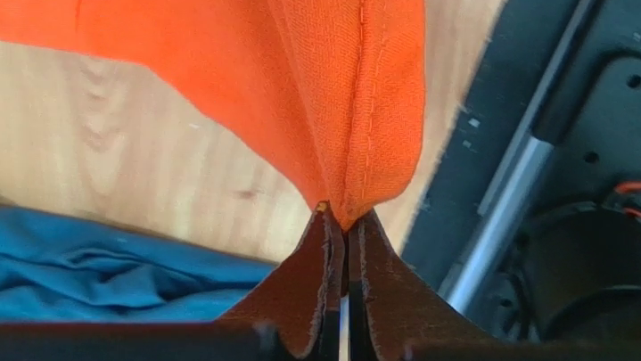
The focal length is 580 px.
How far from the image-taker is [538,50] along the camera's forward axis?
0.262 m

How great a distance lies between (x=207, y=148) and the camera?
295 mm

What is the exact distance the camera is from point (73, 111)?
0.291 meters

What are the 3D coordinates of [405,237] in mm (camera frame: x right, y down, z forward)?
(47, 31, 318)

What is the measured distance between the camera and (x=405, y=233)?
316 millimetres

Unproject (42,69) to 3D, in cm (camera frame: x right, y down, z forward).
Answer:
(-13.2, -5.3, 27.9)

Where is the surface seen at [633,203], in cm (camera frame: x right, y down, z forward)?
(15.0, 1.1, 27.1)

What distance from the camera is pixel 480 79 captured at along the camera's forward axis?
0.275 meters

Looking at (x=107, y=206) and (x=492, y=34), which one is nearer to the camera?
(x=492, y=34)

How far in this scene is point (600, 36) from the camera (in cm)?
23.3

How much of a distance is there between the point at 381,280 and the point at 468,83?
0.604 ft

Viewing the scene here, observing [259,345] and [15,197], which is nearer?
[259,345]

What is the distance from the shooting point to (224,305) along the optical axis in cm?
33.0

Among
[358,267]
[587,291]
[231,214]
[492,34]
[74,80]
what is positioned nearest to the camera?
[358,267]

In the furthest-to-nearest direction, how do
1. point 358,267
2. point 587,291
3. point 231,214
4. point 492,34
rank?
point 231,214, point 492,34, point 587,291, point 358,267

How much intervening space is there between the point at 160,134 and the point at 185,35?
6.6 cm

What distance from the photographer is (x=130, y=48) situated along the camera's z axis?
25.9 centimetres

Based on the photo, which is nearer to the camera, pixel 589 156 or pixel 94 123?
pixel 589 156

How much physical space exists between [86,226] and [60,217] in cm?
1.6

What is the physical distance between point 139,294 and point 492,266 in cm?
18.9

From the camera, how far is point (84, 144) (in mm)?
303

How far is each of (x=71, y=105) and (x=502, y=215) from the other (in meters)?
0.223
